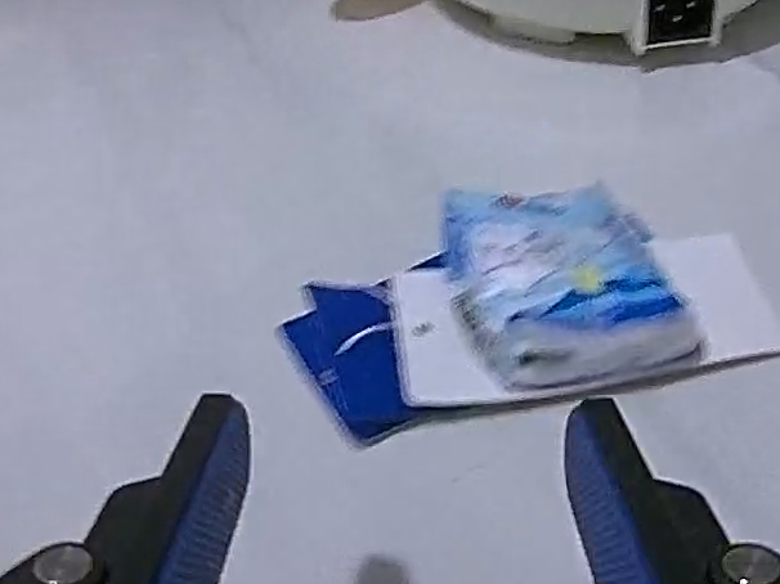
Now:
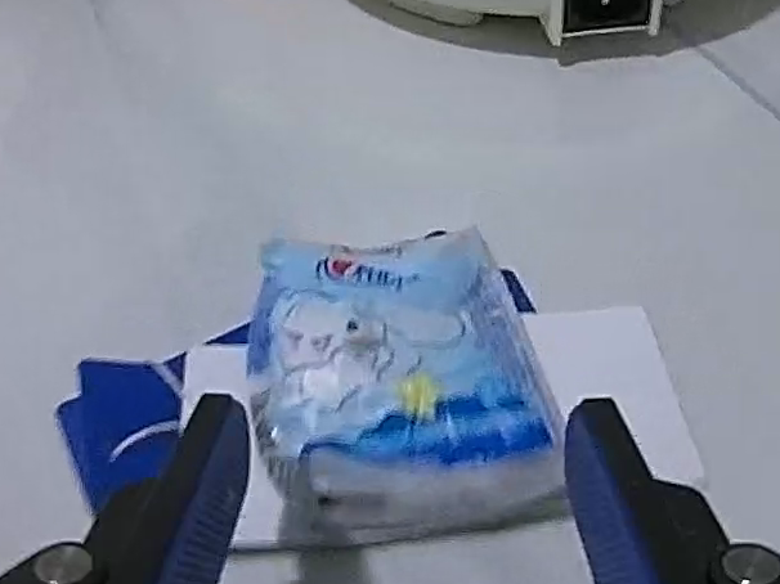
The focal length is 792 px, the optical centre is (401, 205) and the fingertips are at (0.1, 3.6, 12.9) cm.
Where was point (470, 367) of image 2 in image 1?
[620, 261]
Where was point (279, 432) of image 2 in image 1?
[485, 314]
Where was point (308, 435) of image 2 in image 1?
[508, 311]
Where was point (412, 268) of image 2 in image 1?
[563, 203]
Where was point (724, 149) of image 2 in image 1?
[776, 132]
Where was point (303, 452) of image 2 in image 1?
[506, 324]
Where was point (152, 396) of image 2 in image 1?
[367, 308]
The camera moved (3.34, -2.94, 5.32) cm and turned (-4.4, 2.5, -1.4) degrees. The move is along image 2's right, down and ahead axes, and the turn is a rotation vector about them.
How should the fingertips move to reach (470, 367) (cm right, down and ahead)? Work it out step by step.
Same point in image 1: (620, 261)
Lens distortion: small
With the camera's turn undone = (620, 261) rotated by (4.4, -2.5, 1.4) degrees = (582, 205)
Shift in y = 205 − 367 = -162 px
Pixels from centre = 205 − 205 = 0 px
Depth = (focal length × move down − pixels from centre × move ahead) / shift = (792 × (-2.94) − 0 × 5.32) / (-162) = (-2328.48 − 0) / (-162) = -2328.48 / (-162) = 14.4 cm
Right of the camera = (x − centre x) × depth / focal length = (470 − 401) × 14.4 / 792 = 1.3 cm
Down from the camera = (y − centre y) × depth / focal length = (367 − 205) × 14.4 / 792 = 2.9 cm
From the fingertips = (right, down, depth) − fingertips = (1.3, 2.9, 14.4) − (0.1, 3.6, 12.9) = (1.2, -0.7, 1.5) cm
Between the fingers? no
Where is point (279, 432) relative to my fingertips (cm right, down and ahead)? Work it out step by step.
Same point in image 1: (485, 314)
Lens distortion: small
With the camera's turn undone = (485, 314) rotated by (4.4, -2.5, 1.4) degrees = (448, 254)
Shift in y = 254 − 432 = -178 px
Pixels from centre = 254 − 205 = 49 px
Depth = (focal length × move down − pixels from centre × move ahead) / shift = (792 × (-2.94) − 49 × 5.32) / (-178) = (-2328.48 − 260.68) / (-178) = -2589.16 / (-178) = 14.5 cm
Right of the camera ≈ -2.3 cm
Down from the camera ≈ 4.4 cm
From the fingertips = (right, down, depth) − fingertips = (-2.3, 4.4, 14.5) − (0.1, 3.6, 12.9) = (-2.4, 0.8, 1.6) cm
Between the fingers? maybe
